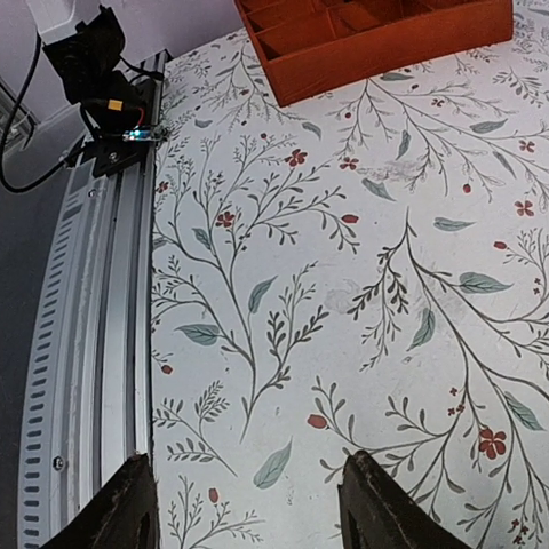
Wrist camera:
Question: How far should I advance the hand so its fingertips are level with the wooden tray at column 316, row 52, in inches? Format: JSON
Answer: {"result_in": 11.7}

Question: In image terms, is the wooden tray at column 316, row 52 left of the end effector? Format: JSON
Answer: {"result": false}

